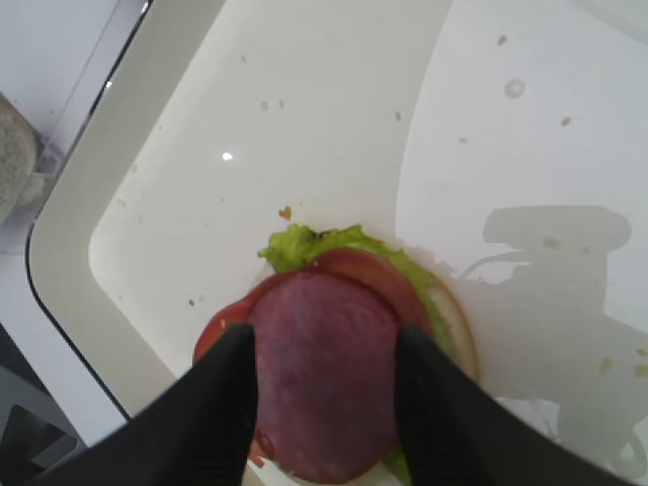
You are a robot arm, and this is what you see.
In the comparison between the spot at (x=267, y=64) and the spot at (x=477, y=82), the closer to the camera is the spot at (x=477, y=82).
A string stretched from the spot at (x=477, y=82) to the spot at (x=116, y=126) would measure 6.0 inches.
The spot at (x=89, y=426) sits 9.7 inches from the camera.
The distance between the lens and the spot at (x=90, y=425) is 9.6 inches.
Checking the spot at (x=76, y=461) against the spot at (x=116, y=126), the farther from the camera turns out to be the spot at (x=116, y=126).
From the viewpoint of this photo, the spot at (x=378, y=256) is 6.1 inches away.
